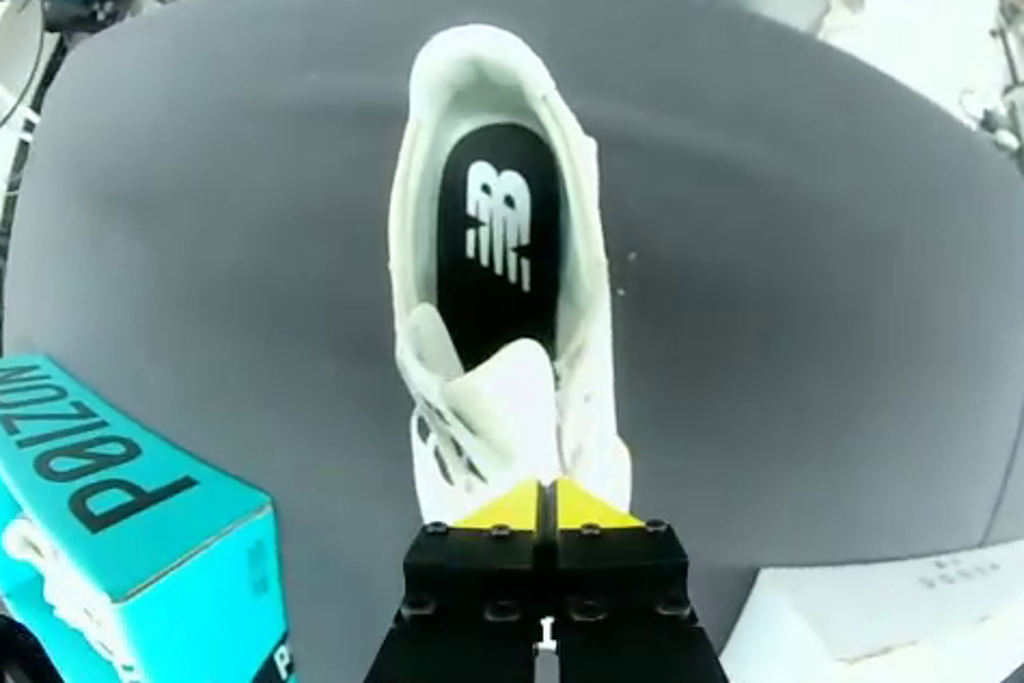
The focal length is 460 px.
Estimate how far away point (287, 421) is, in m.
0.249
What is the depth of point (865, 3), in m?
0.979
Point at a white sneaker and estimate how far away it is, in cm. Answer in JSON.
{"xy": [494, 229], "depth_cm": 20.6}
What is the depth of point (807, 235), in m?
0.242
